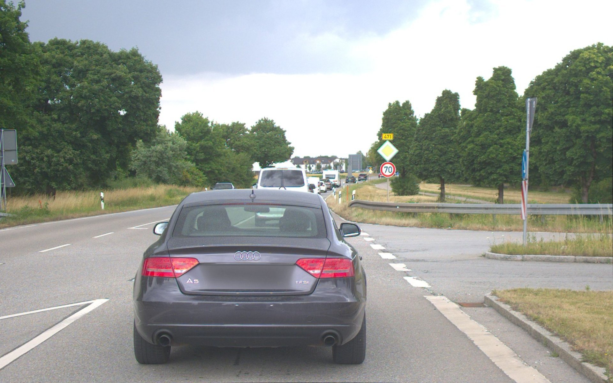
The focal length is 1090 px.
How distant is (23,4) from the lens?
162 ft

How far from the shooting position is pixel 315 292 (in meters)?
7.75

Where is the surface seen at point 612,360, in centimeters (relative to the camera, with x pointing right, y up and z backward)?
(233, -130, -827)

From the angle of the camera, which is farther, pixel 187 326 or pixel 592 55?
pixel 592 55

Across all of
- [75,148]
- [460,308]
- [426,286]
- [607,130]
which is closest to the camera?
[460,308]

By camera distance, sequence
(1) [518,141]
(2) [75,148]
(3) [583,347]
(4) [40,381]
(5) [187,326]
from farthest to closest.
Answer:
1. (1) [518,141]
2. (2) [75,148]
3. (3) [583,347]
4. (4) [40,381]
5. (5) [187,326]

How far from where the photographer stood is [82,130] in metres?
65.2

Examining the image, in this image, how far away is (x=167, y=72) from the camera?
226 ft

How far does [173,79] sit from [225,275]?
62354mm

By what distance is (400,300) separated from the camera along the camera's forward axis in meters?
13.7

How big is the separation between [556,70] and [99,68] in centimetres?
2724

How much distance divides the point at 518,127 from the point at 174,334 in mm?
72866

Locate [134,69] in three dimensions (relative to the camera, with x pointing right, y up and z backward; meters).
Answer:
(-10.38, 7.19, -66.83)

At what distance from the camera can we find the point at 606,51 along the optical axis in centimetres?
6017

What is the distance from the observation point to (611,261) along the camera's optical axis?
792 inches

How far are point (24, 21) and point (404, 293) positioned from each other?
36239mm

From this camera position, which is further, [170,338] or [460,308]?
[460,308]

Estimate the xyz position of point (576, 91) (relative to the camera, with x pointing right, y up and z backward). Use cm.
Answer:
(1523, 536, -6115)

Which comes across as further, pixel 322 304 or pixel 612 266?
pixel 612 266

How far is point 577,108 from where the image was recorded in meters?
60.8

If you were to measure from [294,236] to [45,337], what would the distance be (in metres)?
3.35

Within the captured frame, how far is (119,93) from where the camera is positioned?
65.7 meters

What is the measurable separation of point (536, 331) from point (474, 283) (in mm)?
5505
